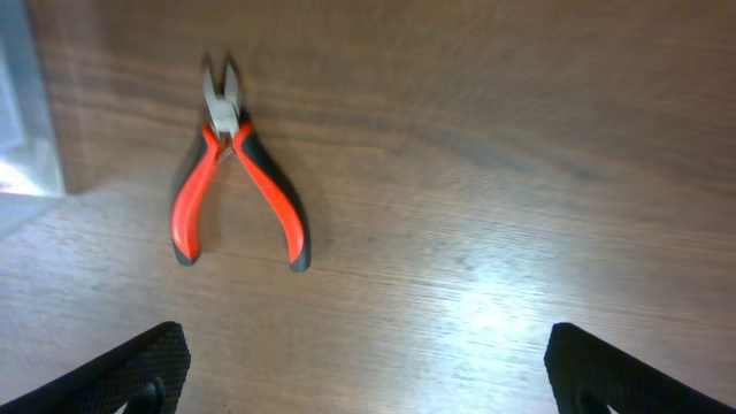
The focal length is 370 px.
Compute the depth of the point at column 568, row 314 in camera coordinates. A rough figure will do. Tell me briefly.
The point at column 568, row 314 sits about 22 cm away.
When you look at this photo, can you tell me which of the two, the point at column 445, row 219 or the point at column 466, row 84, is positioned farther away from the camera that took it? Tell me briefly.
The more distant is the point at column 445, row 219.
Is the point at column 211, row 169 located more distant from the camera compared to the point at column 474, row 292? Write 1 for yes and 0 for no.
0
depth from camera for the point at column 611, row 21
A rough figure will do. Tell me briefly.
Looks like 16 cm.
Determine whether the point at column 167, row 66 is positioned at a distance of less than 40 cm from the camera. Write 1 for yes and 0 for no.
1
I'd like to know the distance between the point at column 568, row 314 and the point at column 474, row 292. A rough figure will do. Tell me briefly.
Straight line: 6 cm.
